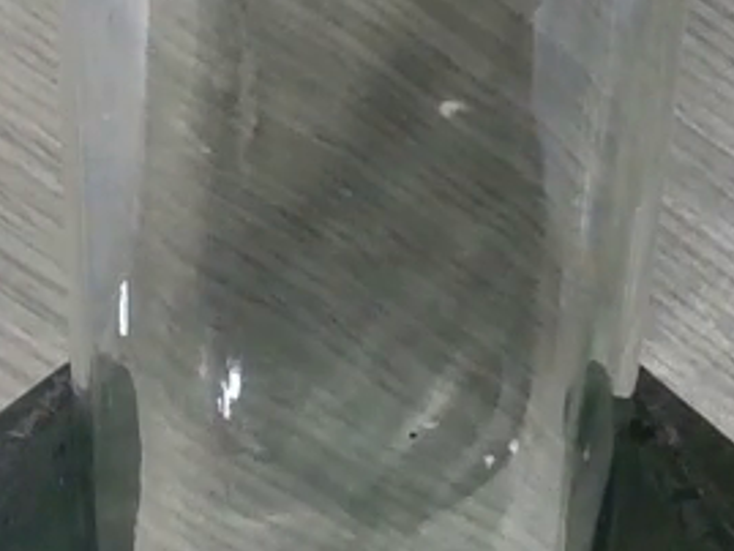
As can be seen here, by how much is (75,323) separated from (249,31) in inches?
1.95

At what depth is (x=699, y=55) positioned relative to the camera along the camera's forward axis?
0.482ft

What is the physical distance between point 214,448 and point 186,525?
0.010m

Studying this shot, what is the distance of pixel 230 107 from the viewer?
0.470 feet

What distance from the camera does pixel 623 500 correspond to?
0.128 meters

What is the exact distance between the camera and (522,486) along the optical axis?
15.1cm

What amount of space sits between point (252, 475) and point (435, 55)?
57mm

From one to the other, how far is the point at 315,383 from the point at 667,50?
6.0 centimetres

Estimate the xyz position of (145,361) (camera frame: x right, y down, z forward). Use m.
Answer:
(-0.029, 0.011, 0.152)

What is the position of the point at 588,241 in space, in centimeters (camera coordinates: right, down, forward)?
(2.8, -0.4, 15.1)

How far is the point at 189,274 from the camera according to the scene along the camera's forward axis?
0.149 metres

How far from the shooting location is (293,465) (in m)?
0.149

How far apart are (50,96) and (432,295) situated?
0.183 feet

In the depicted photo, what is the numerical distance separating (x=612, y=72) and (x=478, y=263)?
0.029m

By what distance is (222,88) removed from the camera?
5.62 inches

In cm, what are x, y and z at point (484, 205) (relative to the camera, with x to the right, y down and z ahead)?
(1.4, -0.9, 14.5)

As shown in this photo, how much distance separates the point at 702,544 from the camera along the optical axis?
98 millimetres

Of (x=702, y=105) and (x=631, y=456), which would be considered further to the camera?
(x=702, y=105)

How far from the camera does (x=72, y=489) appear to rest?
0.436 feet

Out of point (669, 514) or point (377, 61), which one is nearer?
point (669, 514)
